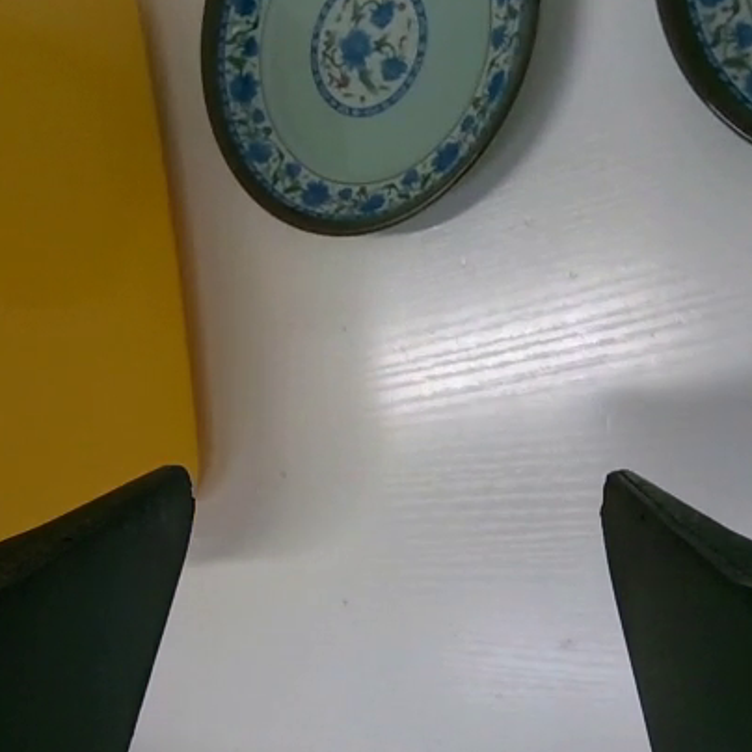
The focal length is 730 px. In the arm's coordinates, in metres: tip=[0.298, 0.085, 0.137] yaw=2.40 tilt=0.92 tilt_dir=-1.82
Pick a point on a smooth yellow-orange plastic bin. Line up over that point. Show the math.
Smooth yellow-orange plastic bin: at (2, 369)
Spot straight below the gripper: (596, 419)
Error right in the picture ≈ -0.184 m
Error up in the picture ≈ 0.017 m
Picture right, in the arm's axes = (cos(yaw), sin(yaw)) = (cos(2.40), sin(2.40)) = (-0.737, 0.675)
Picture up, in the arm's axes = (-sin(yaw), cos(yaw)) = (-0.675, -0.737)
Move = error right × picture right + error up × picture up = -0.184 × (-0.737, 0.675) + 0.017 × (-0.675, -0.737) = (0.124, -0.137) m
Goal = tip + move = (0.298, 0.085) + (0.124, -0.137) = (0.422, -0.052) m
Length of the move = √(0.124² + (-0.137)²) = 0.185 m
Already lined up (within 0.02 m)? 0.185 ≥ 0.02, so no
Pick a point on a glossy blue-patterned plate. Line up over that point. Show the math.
Glossy blue-patterned plate: at (365, 69)
Spot straight below the gripper: (596, 419)
Error right in the picture ≈ -0.091 m
Error up in the picture ≈ 0.131 m
Picture right, in the arm's axes = (cos(yaw), sin(yaw)) = (cos(2.40), sin(2.40)) = (-0.737, 0.675)
Picture up, in the arm's axes = (-sin(yaw), cos(yaw)) = (-0.675, -0.737)
Move = error right × picture right + error up × picture up = -0.091 × (-0.737, 0.675) + 0.131 × (-0.675, -0.737) = (-0.021, -0.158) m
Goal = tip + move = (0.298, 0.085) + (-0.021, -0.158) = (0.277, -0.073) m
Length of the move = √((-0.021)² + (-0.158)²) = 0.159 m
Already lined up (within 0.02 m)? 0.159 ≥ 0.02, so no
